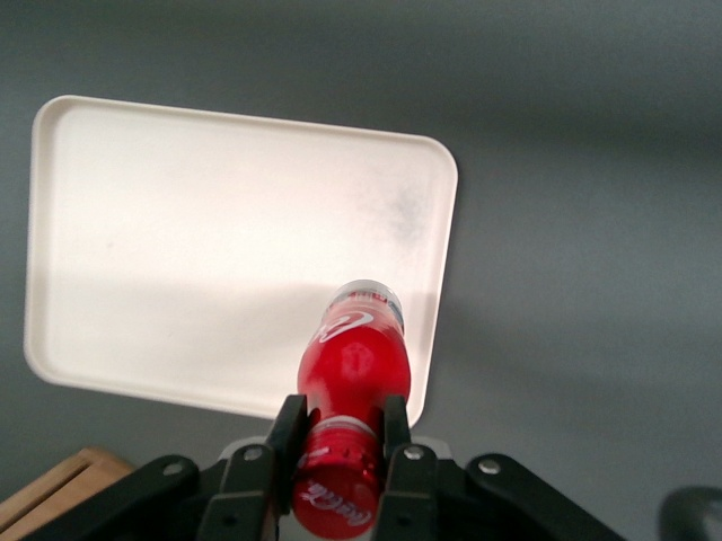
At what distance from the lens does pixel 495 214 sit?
0.378m

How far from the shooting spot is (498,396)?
39.6 cm

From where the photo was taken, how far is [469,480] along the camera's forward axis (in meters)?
0.102

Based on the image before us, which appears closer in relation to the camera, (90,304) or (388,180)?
(388,180)

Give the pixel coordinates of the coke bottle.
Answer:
[352, 371]

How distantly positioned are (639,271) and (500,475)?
1.152ft

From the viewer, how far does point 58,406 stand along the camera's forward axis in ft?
1.390

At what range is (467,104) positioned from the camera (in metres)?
0.370

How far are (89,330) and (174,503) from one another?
383 mm

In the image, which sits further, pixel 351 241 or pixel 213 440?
pixel 213 440

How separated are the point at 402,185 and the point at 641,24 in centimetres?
23.6

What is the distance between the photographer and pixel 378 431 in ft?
0.462

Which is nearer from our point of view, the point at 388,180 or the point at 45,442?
the point at 388,180

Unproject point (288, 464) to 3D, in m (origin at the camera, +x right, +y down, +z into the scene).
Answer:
(-0.022, 0.055, 0.122)

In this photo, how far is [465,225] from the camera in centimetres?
38.1

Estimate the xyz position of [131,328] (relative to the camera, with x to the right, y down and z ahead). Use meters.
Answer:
(-0.222, 0.055, 0.409)

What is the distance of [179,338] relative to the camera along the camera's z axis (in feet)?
1.335

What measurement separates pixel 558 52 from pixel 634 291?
0.215 metres
